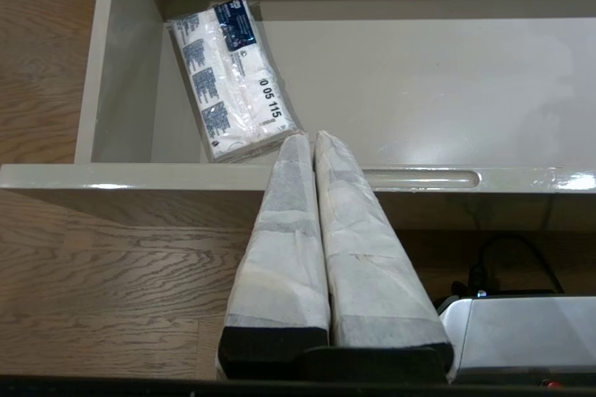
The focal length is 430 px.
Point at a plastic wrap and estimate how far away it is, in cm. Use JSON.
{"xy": [245, 120], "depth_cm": 48.9}
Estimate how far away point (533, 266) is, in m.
0.847
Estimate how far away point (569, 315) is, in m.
0.592
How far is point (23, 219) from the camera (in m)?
0.921
